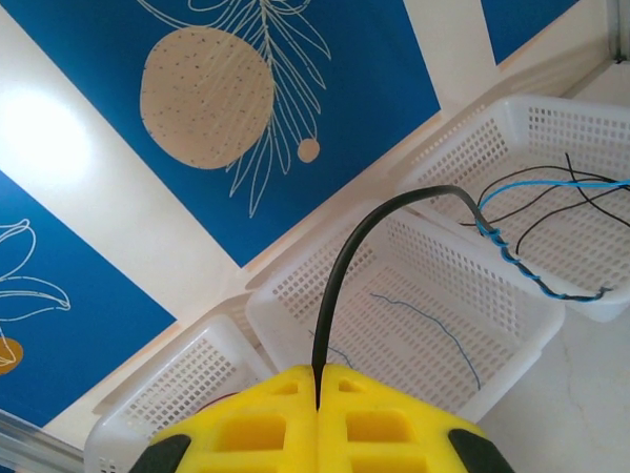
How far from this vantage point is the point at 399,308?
0.60 metres

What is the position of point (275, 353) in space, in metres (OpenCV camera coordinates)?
(-0.050, 0.146, 0.516)

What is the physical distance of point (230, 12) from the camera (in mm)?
490

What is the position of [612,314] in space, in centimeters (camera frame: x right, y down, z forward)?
(31.3, 8.2, 43.2)

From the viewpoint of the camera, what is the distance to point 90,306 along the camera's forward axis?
563 mm

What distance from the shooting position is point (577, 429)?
40.2 centimetres

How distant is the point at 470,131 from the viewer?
0.65m

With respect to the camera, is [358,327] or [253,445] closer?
[253,445]

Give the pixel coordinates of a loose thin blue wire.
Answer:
(428, 316)

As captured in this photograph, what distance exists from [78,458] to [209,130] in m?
0.55

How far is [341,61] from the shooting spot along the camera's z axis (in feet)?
1.88

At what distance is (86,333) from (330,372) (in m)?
0.60

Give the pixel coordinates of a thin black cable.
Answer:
(336,278)

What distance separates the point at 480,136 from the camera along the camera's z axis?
656 mm

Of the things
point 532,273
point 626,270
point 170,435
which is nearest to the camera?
point 170,435

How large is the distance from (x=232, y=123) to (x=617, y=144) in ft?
1.66

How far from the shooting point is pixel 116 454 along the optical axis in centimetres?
57.1

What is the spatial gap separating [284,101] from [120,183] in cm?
23.9

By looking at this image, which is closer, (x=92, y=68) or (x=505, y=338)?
(x=92, y=68)
